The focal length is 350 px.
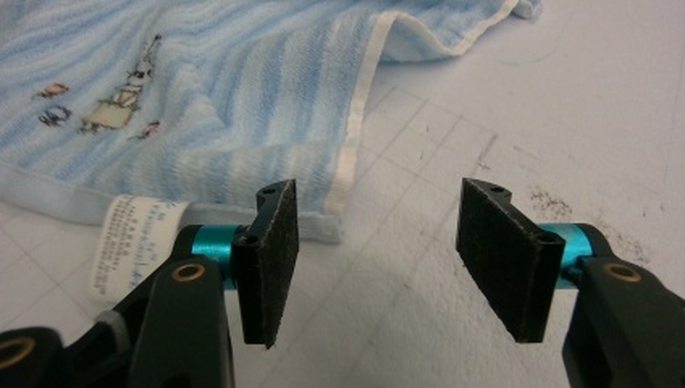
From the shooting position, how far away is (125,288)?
113 mm

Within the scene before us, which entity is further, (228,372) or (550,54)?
(550,54)

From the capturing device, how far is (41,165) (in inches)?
5.81

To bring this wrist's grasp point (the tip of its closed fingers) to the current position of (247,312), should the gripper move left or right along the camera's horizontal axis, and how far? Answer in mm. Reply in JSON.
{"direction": "left", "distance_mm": 28}

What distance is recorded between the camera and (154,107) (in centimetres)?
17.2

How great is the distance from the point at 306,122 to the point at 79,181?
3.89 inches

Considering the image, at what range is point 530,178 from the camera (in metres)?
0.157

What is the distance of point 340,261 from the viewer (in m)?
0.130

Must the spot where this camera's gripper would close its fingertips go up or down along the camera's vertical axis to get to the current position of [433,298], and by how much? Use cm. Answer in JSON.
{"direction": "down", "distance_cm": 3.0}

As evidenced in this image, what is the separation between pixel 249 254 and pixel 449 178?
0.363 ft

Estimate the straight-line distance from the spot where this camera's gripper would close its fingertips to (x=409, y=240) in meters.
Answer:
0.032

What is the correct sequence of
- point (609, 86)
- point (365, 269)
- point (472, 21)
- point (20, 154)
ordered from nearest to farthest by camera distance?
point (365, 269) < point (20, 154) < point (609, 86) < point (472, 21)

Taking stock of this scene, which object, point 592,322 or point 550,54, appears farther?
point 550,54

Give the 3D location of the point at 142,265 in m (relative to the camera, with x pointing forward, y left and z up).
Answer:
(0.109, 0.062, -0.023)

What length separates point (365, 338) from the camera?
0.376 feet

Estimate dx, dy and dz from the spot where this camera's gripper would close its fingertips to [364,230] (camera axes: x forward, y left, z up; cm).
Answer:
(2.6, 0.0, -0.8)

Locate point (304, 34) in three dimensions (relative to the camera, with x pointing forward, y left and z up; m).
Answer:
(0.179, 0.019, 0.081)

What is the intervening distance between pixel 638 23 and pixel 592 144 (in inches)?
5.74

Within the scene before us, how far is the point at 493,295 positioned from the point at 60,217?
0.504 ft

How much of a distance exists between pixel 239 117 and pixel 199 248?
0.107 meters

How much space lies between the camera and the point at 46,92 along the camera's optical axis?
174 mm

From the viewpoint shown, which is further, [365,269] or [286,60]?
[286,60]

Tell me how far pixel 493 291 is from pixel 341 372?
0.055 metres

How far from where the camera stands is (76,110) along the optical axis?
16.8cm

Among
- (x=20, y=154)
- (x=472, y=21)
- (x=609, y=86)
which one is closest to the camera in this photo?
(x=20, y=154)

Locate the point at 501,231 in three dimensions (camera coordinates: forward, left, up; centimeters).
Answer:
(7.9, -3.6, -0.9)

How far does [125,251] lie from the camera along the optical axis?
0.118m
